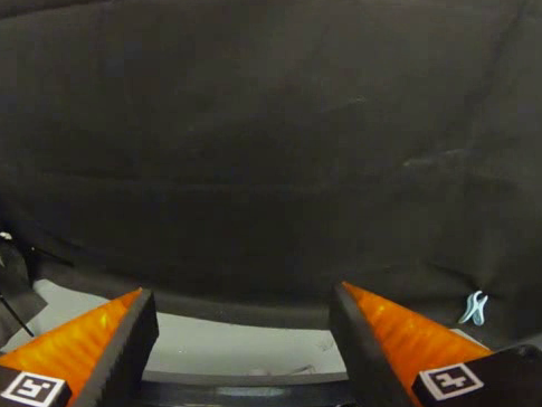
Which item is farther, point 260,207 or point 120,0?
point 260,207

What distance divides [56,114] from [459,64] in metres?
0.680

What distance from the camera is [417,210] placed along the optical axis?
2.274ft

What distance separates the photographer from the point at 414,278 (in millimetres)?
880

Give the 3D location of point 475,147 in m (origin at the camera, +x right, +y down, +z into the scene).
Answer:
(0.364, -0.101, 0.571)

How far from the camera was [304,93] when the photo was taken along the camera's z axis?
1.674 ft

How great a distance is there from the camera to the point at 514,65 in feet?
1.473

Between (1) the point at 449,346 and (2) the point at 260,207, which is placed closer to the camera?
(1) the point at 449,346

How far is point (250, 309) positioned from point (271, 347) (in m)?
0.134

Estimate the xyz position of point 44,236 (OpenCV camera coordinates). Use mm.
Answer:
(-626, 127, 884)

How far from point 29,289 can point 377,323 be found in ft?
3.971

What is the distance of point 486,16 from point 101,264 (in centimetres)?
108.0

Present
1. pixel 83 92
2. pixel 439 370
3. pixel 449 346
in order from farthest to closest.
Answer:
pixel 83 92
pixel 449 346
pixel 439 370

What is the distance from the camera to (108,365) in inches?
3.79

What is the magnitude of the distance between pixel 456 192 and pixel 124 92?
634mm

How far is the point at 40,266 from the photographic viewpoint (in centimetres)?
105.6

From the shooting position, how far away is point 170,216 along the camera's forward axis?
735 mm

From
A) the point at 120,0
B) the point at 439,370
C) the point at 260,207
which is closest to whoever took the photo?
the point at 439,370

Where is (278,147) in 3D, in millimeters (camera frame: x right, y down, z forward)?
(13, -104, 586)

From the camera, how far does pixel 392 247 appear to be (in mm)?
783

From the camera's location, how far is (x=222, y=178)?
25.37 inches

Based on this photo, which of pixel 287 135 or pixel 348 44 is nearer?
pixel 348 44

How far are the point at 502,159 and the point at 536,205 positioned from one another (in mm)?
187
